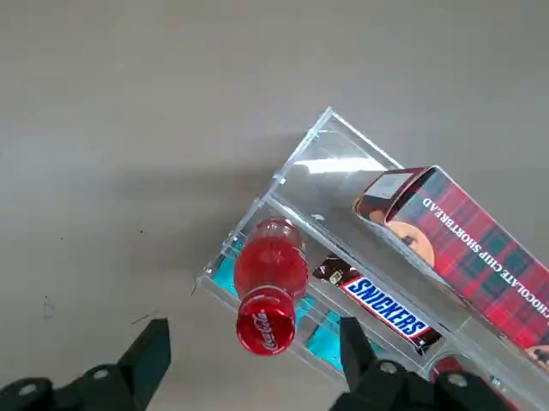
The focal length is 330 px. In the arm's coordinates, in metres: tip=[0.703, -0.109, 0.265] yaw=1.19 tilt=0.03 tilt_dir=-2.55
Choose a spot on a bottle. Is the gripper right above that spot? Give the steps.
Bottle: at (271, 271)
Going straight down, the gripper lands at: (257, 323)
Offset right in the picture ~ 0.006 m
Offset up in the picture ~ 0.013 m
Picture right, in the arm's axes = (cos(yaw), sin(yaw)) = (cos(1.19), sin(1.19)) = (0.372, 0.928)
Picture up, in the arm's axes = (-sin(yaw), cos(yaw)) = (-0.928, 0.372)
Move = offset right * picture right + offset up * picture up = 0.006 * (0.372, 0.928) + 0.013 * (-0.928, 0.372) = (-0.010, 0.010) m
New position = tip + move = (0.703, -0.109) + (-0.010, 0.010) = (0.693, -0.099) m
Distance to move = sqrt((-0.010)**2 + 0.010**2) = 0.014 m
Lined up (within 0.02 m)? 0.014 < 0.02, so yes
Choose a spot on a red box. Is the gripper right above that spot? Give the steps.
Red box: at (418, 203)
Going straight down, the gripper lands at: (257, 323)
Offset right in the picture ~ 0.082 m
Offset up in the picture ~ 0.053 m
Picture right, in the arm's axes = (cos(yaw), sin(yaw)) = (cos(1.19), sin(1.19)) = (0.372, 0.928)
Picture up, in the arm's axes = (-sin(yaw), cos(yaw)) = (-0.928, 0.372)
Move = offset right * picture right + offset up * picture up = 0.082 * (0.372, 0.928) + 0.053 * (-0.928, 0.372) = (-0.019, 0.096) m
New position = tip + move = (0.703, -0.109) + (-0.019, 0.096) = (0.684, -0.013) m
Distance to move = sqrt((-0.019)**2 + 0.096**2) = 0.098 m
Lined up (within 0.02 m)? 0.098 >= 0.02, so no
